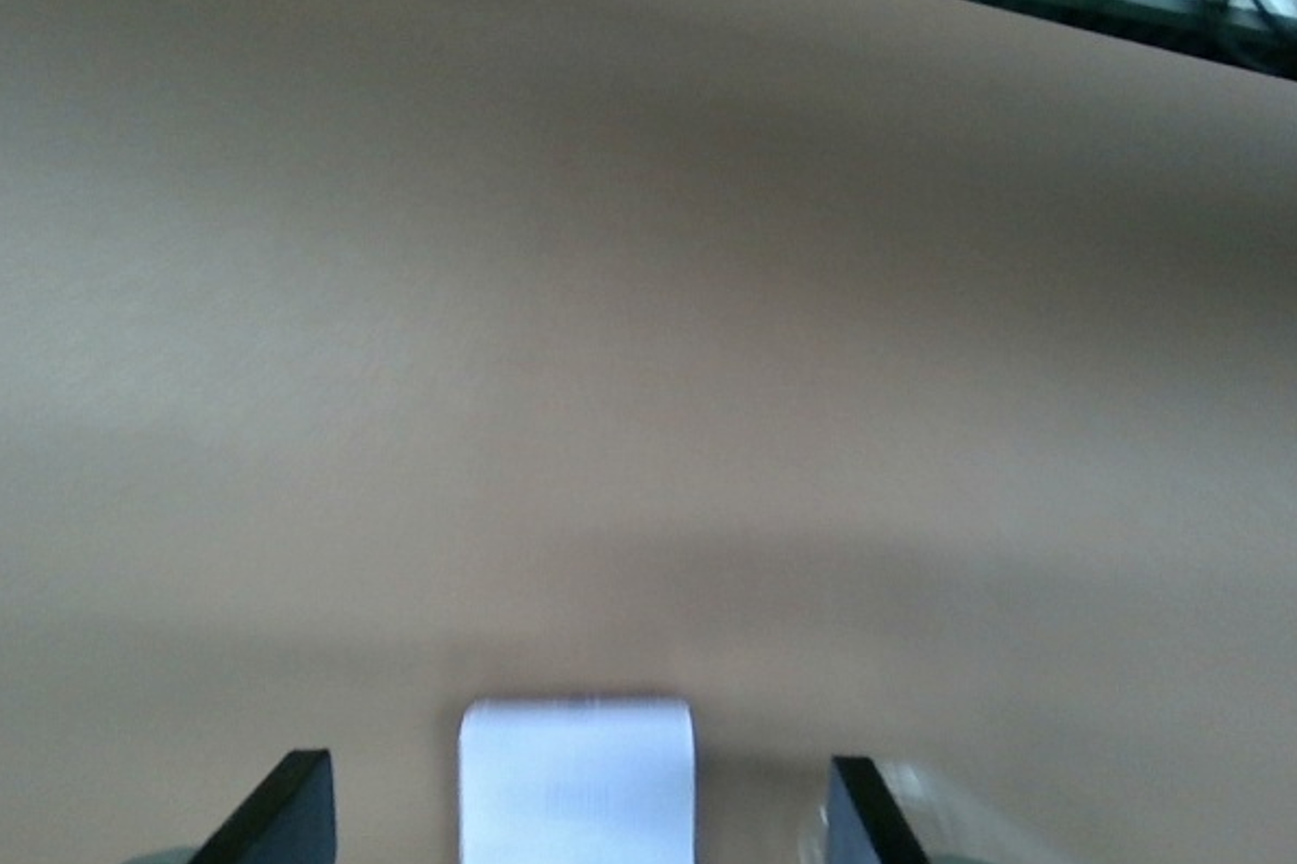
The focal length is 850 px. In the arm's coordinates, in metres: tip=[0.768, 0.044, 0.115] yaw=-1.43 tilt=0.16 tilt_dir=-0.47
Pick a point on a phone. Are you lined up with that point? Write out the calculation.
Phone: at (577, 836)
Where the gripper would land: (577, 652)
Gap right in the picture ≈ -0.002 m
Gap up in the picture ≈ -0.055 m
Picture right, in the arm's axes = (cos(yaw), sin(yaw)) = (cos(-1.43), sin(-1.43)) = (0.140, -0.990)
Picture up, in the arm's axes = (-sin(yaw), cos(yaw)) = (0.990, 0.140)
Move = gap right · picture right + gap up · picture up = -0.002 · (0.140, -0.990) + (-0.055) · (0.990, 0.140) = (-0.055, -0.006) m
Goal = tip + move = (0.768, 0.044) + (-0.055, -0.006) = (0.713, 0.038) m
Length of the move = √((-0.055)² + (-0.006)²) = 0.055 m
Lined up (within 0.02 m)? 0.055 ≥ 0.02, so no
